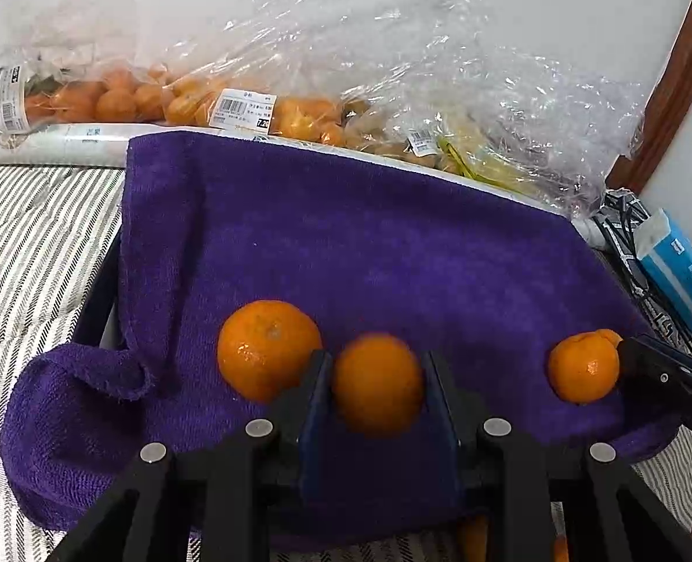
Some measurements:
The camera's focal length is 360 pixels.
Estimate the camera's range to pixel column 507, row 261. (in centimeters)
26

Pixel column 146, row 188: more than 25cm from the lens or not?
No.

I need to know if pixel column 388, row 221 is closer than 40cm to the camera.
Yes.

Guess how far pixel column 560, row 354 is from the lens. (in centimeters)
17

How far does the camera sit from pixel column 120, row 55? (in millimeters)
240

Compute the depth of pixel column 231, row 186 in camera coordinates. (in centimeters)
21

